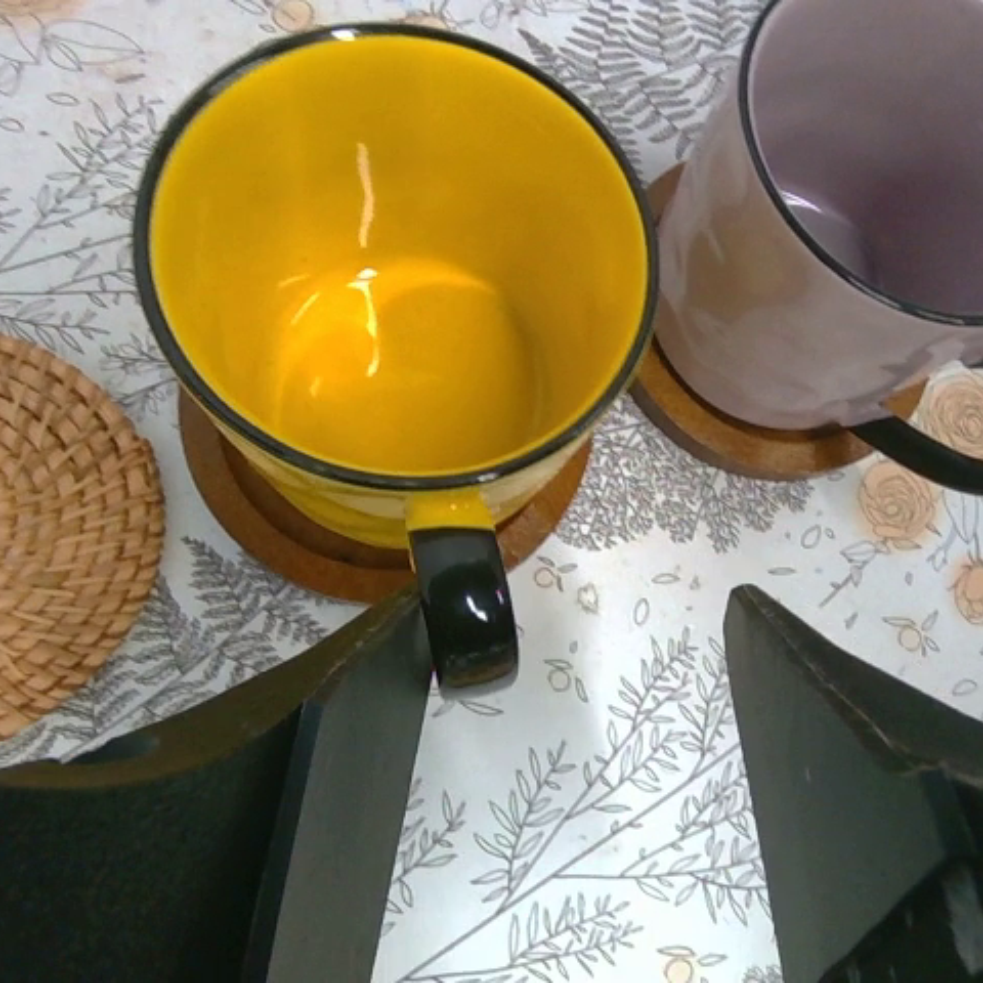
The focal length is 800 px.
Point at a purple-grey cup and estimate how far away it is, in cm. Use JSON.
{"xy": [902, 185], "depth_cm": 22.7}
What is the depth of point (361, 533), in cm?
17.1
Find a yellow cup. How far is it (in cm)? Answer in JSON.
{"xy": [400, 246], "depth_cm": 19.6}
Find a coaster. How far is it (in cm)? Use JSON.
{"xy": [728, 431], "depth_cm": 23.4}
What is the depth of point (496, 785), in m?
0.209
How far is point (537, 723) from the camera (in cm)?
21.5
